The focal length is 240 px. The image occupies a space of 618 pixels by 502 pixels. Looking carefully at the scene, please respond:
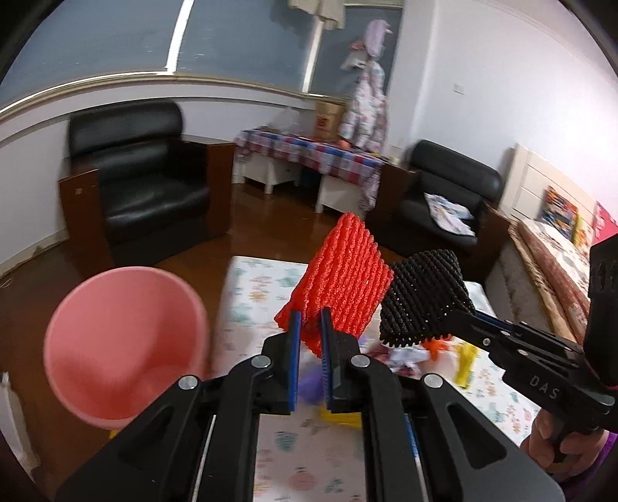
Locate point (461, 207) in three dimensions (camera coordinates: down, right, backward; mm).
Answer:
(-341, 1092, -1435)

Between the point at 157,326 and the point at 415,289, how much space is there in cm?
36.8

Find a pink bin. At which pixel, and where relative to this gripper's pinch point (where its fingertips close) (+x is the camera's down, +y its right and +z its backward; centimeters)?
(123,348), offset (11.9, -30.6, -14.8)

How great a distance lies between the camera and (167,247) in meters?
1.015

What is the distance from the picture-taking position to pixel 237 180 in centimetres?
212.6

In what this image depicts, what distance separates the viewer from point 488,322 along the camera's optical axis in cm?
12.2

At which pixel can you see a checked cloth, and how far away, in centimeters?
(309, 155), 163.8 centimeters

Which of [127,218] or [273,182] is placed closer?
[127,218]

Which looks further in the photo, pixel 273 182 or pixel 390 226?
pixel 273 182

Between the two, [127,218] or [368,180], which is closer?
[127,218]

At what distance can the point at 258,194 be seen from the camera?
78.57 inches

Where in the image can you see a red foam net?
(344, 286)

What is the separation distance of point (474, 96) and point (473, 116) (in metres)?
0.191

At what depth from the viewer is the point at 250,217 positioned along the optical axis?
160.1 cm

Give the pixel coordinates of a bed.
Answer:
(560, 255)

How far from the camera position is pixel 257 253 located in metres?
1.266

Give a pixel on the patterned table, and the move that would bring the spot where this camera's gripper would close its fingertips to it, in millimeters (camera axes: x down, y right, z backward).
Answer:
(270, 294), offset (22, -57, -206)

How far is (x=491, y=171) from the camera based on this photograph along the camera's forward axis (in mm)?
1407

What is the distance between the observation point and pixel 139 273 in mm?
267

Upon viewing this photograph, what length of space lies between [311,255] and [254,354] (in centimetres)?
111.0

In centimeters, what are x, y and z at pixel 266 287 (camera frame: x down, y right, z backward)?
(4.8, -6.4, -34.5)

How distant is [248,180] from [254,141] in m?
0.432
